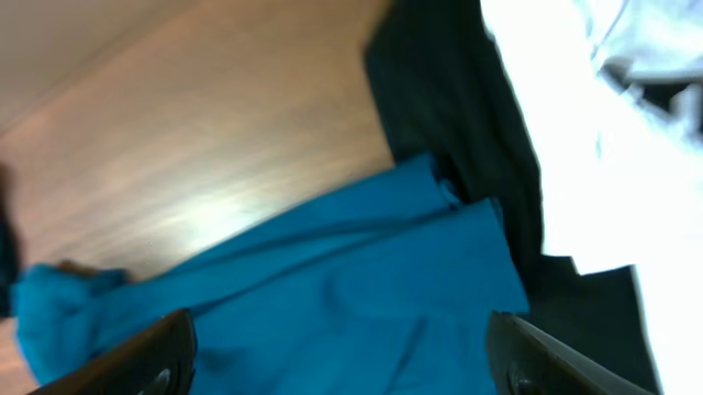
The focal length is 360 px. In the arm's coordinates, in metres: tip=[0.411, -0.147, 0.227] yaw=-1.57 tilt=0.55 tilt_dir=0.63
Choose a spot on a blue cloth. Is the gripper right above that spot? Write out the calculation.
Blue cloth: pixel (343, 300)
Where the gripper would land: (435, 241)
Gap right in the image ≈ -0.085 m
Gap up in the image ≈ -0.061 m
Image right, in the arm's axes = (cos(yaw), sin(yaw)) = (cos(-1.57), sin(-1.57)) = (0.001, -1.000)
Image up, in the arm's axes = (-sin(yaw), cos(yaw)) = (1.000, 0.001)
Move = gap right × image right + gap up × image up = -0.085 × (0.001, -1.000) + (-0.061) × (1.000, 0.001) = (-0.061, 0.085) m
Target = tip + move = (0.411, -0.147) + (-0.061, 0.085) = (0.350, -0.062) m
Length of the move = √((-0.061)² + 0.085²) = 0.105 m
Lined up (within 0.02 m)? 0.105 ≥ 0.02, so no
